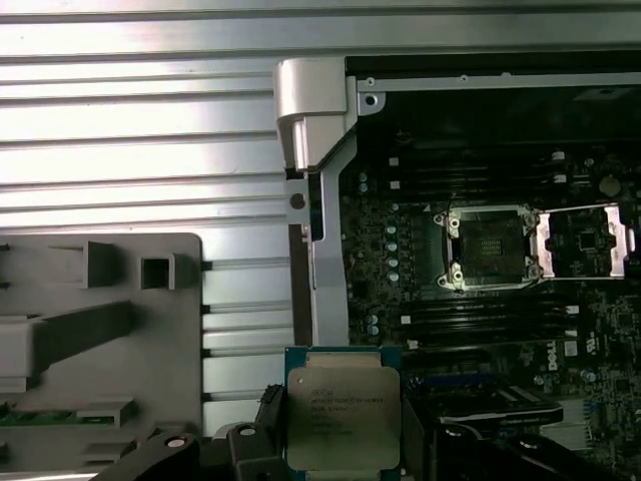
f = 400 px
Is the cpu at x=343, y=411 further away from the camera than the surface at x=105, y=251? no
Please tell me the depth of the surface at x=16, y=181 as seen from the camera. Answer in m. A rough figure will do. 0.36 meters from the camera.
What distance separates the surface at x=105, y=251 from the cpu at x=343, y=411? Answer in m. A rough figure will do. Close to 0.28 meters.
